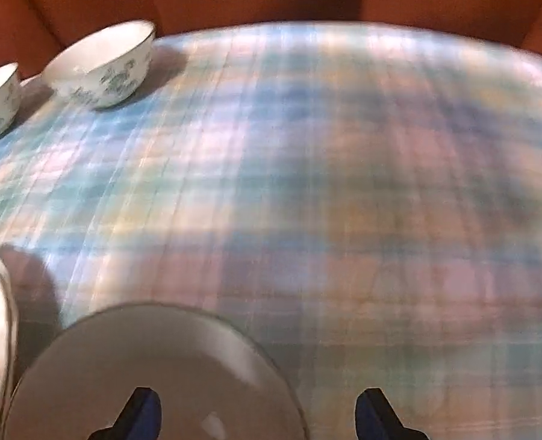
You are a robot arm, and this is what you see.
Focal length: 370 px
Input: What distance is the spot at x=303, y=63 from the camera at? Give it in inches.
Output: Approximately 14.9 inches.
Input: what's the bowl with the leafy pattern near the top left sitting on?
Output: it's sitting on a plaid tablecloth.
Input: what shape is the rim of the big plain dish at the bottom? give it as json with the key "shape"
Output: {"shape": "round"}
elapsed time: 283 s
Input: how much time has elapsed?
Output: 283 s
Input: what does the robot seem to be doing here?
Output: maybe handling dishes on a table
Input: Could you estimate how far the spot at x=62, y=246 is from the camera? Give it in inches.
Output: Approximately 9.9 inches.
Input: depth of the plaid tablecloth at x=441, y=201
Give it in inches.
Output: Approximately 9.8 inches.
